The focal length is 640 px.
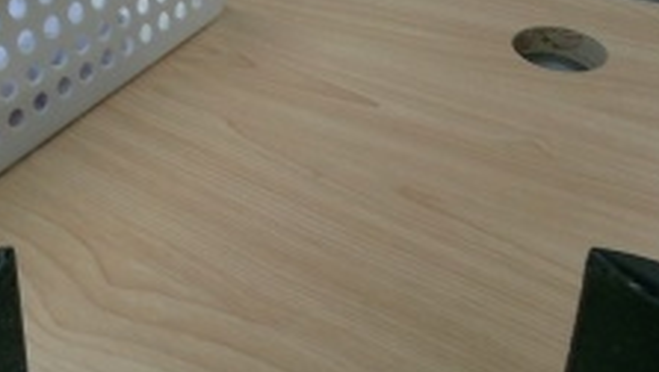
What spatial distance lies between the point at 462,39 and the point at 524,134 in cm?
8.8

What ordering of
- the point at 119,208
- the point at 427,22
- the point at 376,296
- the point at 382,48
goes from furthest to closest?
1. the point at 427,22
2. the point at 382,48
3. the point at 119,208
4. the point at 376,296

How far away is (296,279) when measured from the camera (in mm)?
238

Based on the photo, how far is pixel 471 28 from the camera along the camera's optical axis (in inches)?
15.40

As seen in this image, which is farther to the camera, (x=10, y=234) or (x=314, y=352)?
(x=10, y=234)

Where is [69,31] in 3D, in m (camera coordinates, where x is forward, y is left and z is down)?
(0.273, 0.114, -0.068)

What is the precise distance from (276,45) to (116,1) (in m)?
0.100

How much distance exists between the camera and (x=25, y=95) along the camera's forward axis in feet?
0.864

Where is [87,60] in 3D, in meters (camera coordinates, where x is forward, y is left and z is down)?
(0.291, 0.113, -0.059)

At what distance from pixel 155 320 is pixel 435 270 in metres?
0.106

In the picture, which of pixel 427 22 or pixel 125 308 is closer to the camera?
pixel 125 308

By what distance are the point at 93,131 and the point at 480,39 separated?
0.720ft

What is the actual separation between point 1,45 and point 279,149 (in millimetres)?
125

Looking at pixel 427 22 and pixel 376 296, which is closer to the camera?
pixel 376 296

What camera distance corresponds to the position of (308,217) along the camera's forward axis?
0.865 ft

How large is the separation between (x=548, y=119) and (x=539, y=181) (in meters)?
0.048

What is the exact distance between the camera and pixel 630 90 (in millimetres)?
350

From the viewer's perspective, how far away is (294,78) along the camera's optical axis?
34.1cm

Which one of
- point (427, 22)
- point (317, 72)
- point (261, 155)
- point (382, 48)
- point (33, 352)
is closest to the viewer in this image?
point (33, 352)

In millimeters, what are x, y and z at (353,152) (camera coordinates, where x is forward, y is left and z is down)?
(298, -10, -15)

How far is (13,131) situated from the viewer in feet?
0.865

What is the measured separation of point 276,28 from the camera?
0.382 metres

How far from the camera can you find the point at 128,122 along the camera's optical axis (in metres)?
0.305
